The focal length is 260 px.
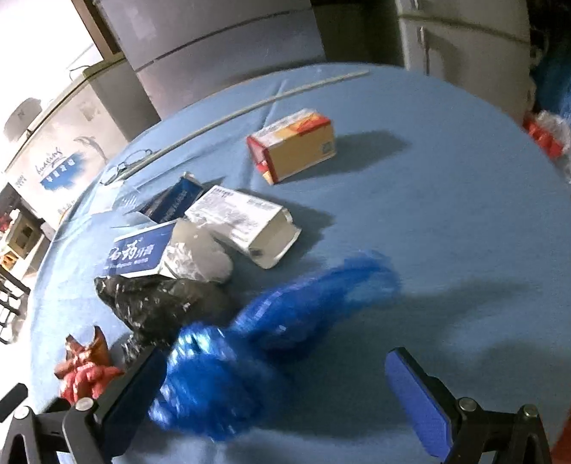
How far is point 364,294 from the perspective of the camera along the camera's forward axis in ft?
0.43

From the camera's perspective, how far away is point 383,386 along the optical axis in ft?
0.40

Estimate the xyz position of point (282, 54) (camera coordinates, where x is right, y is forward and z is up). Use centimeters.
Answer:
(-0.2, 61.2, 49.7)

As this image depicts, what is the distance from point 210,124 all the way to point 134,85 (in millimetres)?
826

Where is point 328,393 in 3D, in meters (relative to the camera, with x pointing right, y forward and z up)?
(0.025, 0.126, -0.089)

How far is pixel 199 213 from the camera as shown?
9.43 inches

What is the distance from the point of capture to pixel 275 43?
1.919ft

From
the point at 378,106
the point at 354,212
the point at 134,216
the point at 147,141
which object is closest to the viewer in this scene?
the point at 354,212

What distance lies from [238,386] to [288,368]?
45 millimetres

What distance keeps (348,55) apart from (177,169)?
3.864ft

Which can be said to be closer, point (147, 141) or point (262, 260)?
point (262, 260)

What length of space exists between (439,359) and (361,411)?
0.06m

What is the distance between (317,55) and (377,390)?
0.76m

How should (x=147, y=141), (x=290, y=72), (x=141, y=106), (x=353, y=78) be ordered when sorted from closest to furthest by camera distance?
1. (x=353, y=78)
2. (x=147, y=141)
3. (x=290, y=72)
4. (x=141, y=106)

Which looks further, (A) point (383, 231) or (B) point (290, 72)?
(B) point (290, 72)

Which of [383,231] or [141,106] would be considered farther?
[141,106]

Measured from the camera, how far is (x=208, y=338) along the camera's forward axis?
115 millimetres

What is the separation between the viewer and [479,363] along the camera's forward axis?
0.360 ft

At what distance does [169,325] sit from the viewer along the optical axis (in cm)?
13.7

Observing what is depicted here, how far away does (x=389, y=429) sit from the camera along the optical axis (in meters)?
0.10

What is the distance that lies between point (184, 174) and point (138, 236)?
4.29 inches

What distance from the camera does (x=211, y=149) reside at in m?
0.36

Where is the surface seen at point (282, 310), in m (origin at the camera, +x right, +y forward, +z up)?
(-0.001, 0.126, -0.039)
